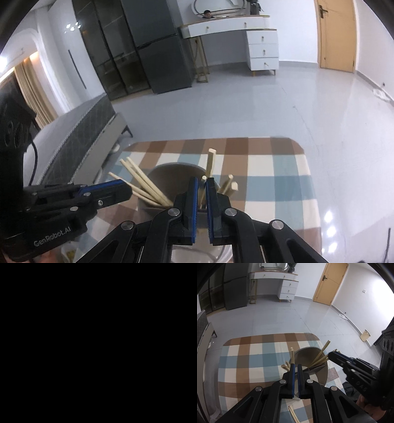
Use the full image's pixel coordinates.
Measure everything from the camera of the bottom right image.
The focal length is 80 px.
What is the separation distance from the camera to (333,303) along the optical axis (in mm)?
2531

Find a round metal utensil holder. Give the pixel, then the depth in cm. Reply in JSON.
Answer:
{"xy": [321, 375], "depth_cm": 20.3}

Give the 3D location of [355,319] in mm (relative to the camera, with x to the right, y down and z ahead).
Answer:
(1908, -798, 1863)

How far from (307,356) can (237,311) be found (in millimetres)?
1499

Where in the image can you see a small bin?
(365, 336)

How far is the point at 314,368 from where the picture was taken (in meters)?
0.180

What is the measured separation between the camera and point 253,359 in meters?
0.292

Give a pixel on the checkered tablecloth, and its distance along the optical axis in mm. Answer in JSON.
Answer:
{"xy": [247, 359], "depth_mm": 283}

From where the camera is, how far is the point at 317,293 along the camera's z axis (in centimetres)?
208.3

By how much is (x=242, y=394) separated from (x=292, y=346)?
0.318 meters

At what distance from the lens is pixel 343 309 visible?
2.191 metres

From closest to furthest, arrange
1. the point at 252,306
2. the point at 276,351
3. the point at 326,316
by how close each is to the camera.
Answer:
the point at 276,351 < the point at 252,306 < the point at 326,316

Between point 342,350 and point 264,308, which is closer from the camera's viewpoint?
point 342,350

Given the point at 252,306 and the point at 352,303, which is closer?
the point at 252,306

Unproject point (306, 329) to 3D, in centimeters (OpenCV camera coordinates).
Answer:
(16.0, -20.1, 111.6)

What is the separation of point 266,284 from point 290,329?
143.9cm

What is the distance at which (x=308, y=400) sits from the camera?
0.779ft

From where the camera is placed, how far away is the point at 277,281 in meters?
1.433

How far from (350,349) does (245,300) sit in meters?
2.133

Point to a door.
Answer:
(331, 283)

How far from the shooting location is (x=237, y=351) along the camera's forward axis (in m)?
0.288
